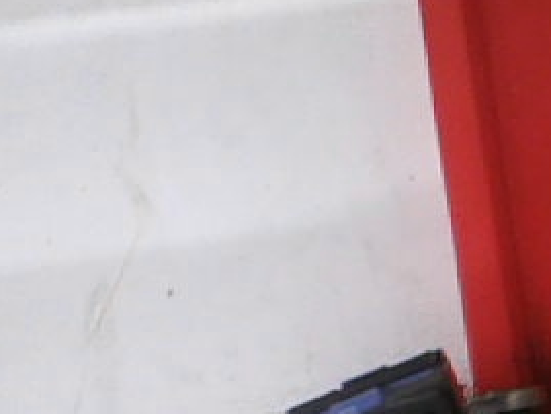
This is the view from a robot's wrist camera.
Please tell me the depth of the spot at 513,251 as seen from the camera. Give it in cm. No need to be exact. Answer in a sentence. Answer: The range from the camera to the spot at 513,251 is 32 cm.
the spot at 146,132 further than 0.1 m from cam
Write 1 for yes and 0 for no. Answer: 1
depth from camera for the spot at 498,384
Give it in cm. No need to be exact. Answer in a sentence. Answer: The camera sees the spot at 498,384 at a depth of 29 cm.
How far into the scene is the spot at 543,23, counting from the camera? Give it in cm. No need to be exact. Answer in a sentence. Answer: The z-distance from the camera to the spot at 543,23 is 35 cm.
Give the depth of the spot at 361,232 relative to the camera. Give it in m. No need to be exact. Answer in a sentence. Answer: The depth of the spot at 361,232 is 0.34 m.
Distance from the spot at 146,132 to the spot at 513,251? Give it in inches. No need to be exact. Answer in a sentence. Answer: Going straight from the spot at 513,251 to the spot at 146,132 covers 5 in.
